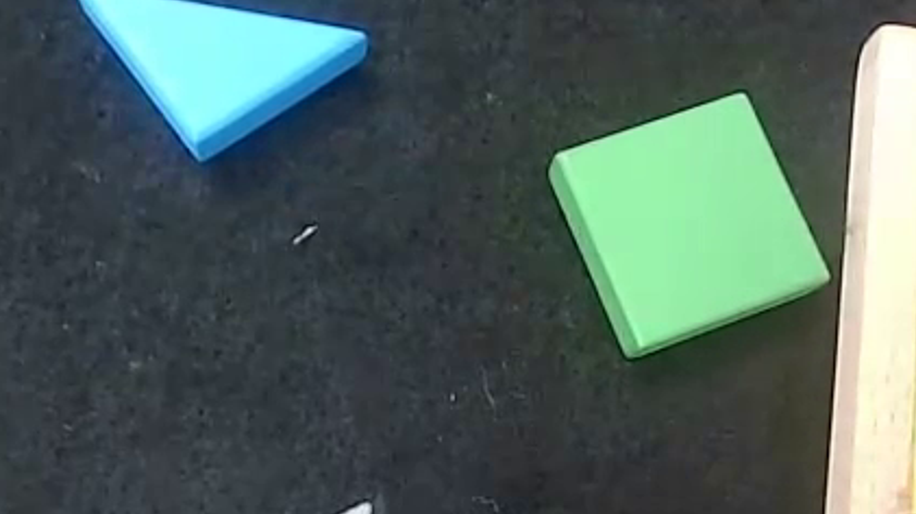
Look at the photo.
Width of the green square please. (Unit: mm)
36 millimetres
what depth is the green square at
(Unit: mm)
161 millimetres
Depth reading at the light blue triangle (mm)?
162 millimetres
